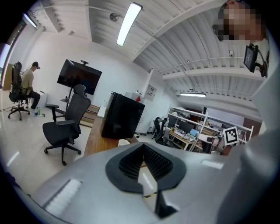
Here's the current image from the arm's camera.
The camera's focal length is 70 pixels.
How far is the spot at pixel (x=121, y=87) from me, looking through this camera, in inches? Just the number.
85.4
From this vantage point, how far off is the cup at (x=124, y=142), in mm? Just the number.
576
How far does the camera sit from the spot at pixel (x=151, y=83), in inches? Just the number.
98.6
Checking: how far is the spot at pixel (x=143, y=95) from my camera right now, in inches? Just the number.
96.9
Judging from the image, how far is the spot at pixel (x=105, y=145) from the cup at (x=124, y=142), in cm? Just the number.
17.5
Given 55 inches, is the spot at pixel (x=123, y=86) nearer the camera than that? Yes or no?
no
